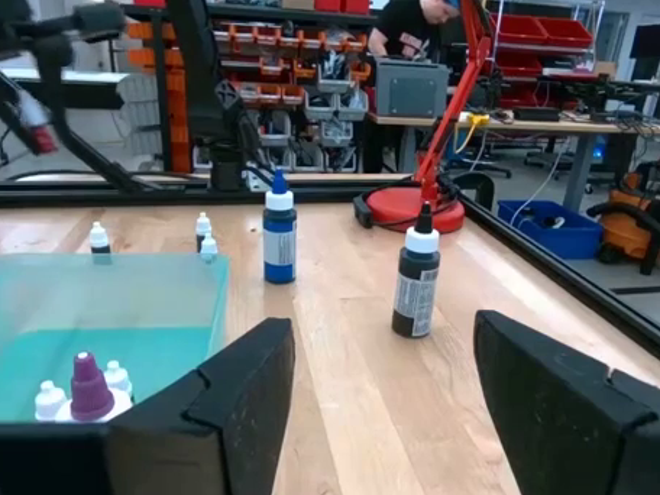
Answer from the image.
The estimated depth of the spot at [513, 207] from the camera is 269.1cm.
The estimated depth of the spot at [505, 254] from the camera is 57.7cm.
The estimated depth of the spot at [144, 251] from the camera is 54.2cm.
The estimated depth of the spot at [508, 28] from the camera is 290.4cm.
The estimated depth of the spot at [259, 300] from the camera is 44.8cm.
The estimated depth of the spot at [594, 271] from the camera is 237.2cm.
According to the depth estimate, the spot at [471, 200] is 70.9cm from the camera.
